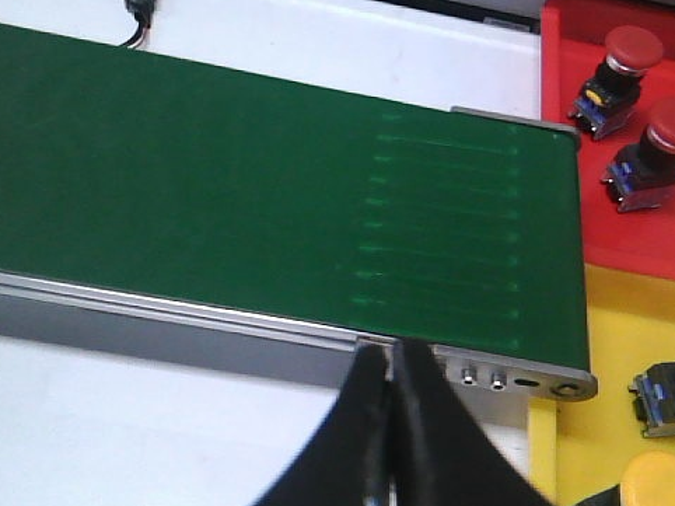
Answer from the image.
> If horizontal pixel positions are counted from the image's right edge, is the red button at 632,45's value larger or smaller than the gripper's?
smaller
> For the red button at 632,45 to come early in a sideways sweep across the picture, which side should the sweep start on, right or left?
right
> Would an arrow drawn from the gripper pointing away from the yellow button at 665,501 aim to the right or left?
left
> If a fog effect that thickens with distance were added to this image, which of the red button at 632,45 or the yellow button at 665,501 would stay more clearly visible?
the yellow button
